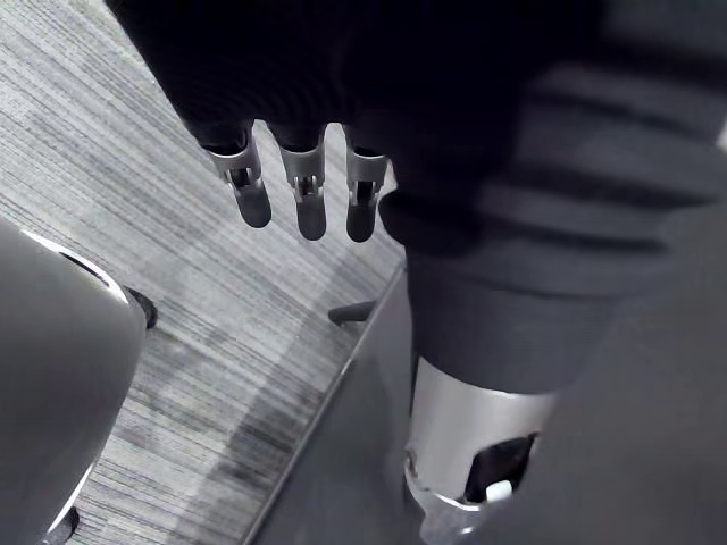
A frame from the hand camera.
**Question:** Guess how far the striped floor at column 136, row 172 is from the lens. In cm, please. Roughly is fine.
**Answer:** 52cm.

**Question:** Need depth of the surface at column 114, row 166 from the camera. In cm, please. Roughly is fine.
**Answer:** 51cm.

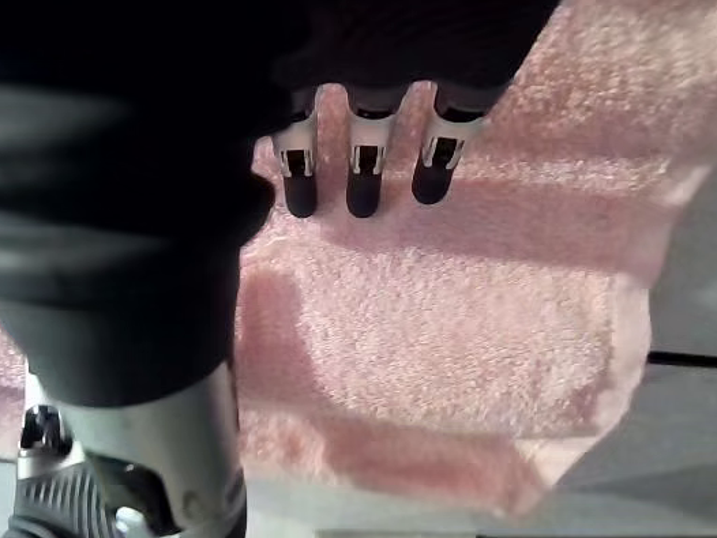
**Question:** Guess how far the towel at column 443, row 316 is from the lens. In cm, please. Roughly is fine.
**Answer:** 20cm.

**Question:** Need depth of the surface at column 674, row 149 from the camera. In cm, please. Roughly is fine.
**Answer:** 21cm.

